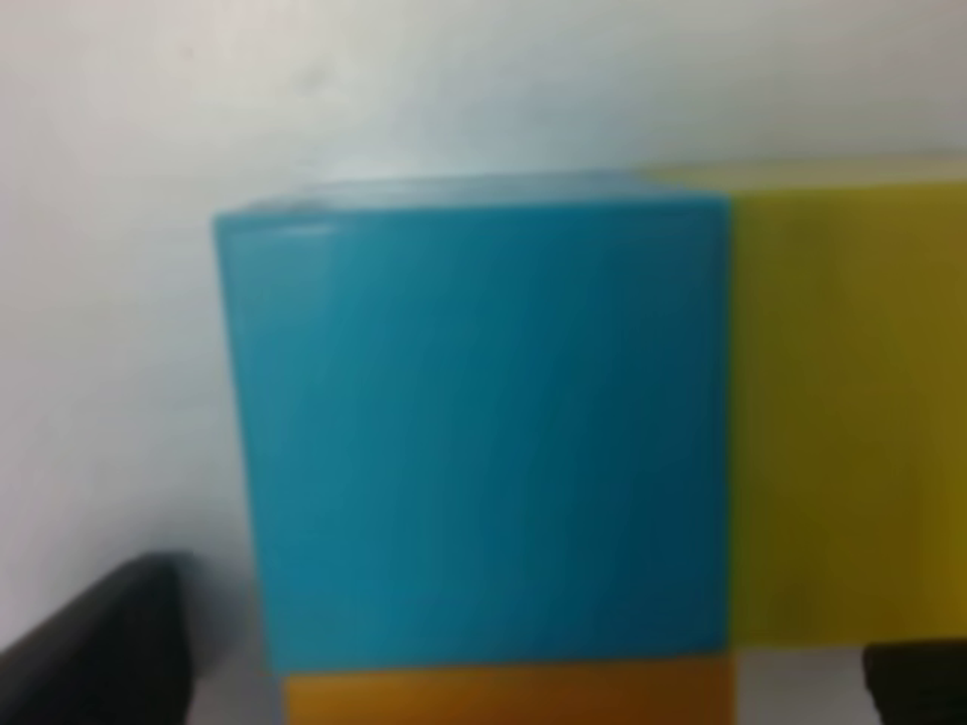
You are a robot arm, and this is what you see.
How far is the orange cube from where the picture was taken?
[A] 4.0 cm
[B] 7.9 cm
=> [B] 7.9 cm
